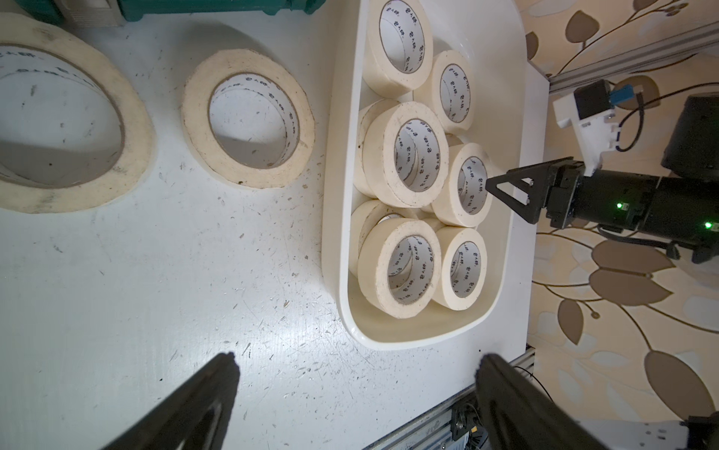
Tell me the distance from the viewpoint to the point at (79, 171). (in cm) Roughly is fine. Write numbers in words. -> Nineteen centimetres
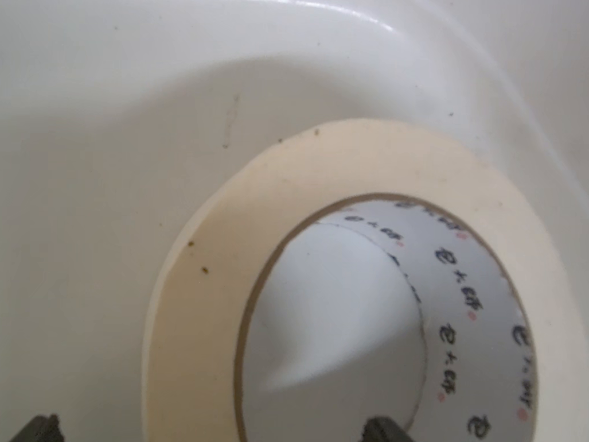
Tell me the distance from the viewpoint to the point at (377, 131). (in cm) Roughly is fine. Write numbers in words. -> Eleven centimetres
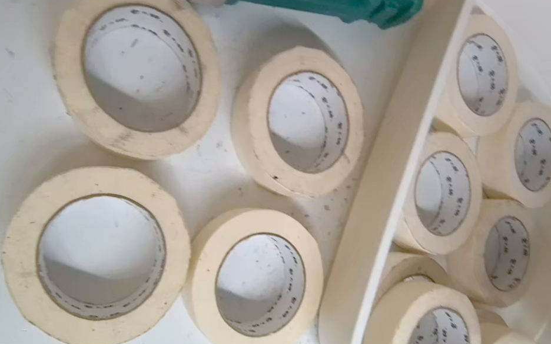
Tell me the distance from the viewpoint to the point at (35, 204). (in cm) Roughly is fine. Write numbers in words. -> Twenty-five centimetres
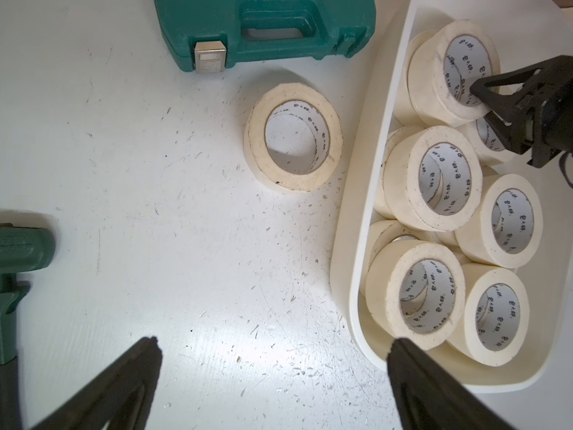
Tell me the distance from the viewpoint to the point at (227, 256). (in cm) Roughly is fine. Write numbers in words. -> Twenty-eight centimetres
